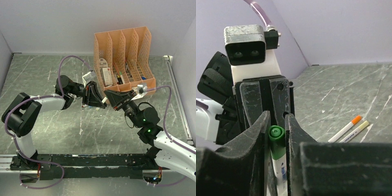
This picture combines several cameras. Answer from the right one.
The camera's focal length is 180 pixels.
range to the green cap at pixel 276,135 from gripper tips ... 2.1 centimetres.
